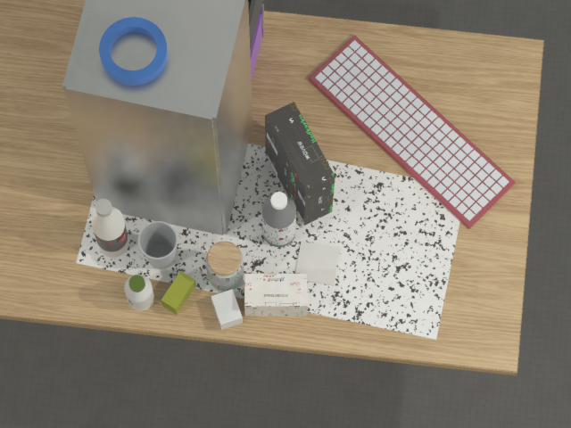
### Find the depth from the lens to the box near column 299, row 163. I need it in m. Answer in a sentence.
The picture puts the box near column 299, row 163 at a depth of 3.63 m.

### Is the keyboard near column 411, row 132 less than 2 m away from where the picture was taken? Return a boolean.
false

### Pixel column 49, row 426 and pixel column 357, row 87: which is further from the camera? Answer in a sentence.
Of the pair pixel column 49, row 426 and pixel column 357, row 87, the one farther out is pixel column 49, row 426.

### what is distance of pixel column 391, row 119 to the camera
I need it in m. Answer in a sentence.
Along the camera's viewing axis, pixel column 391, row 119 is 3.87 m out.

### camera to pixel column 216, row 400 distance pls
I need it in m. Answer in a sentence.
The distance from the camera to pixel column 216, row 400 is 4.55 m.

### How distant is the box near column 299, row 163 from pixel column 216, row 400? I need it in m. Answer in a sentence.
The distance from pixel column 216, row 400 to the box near column 299, row 163 is 1.07 m.

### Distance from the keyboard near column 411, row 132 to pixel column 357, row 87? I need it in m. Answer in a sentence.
In the real scene, pixel column 357, row 87 and the keyboard near column 411, row 132 are separated by 0.14 m, point to point.

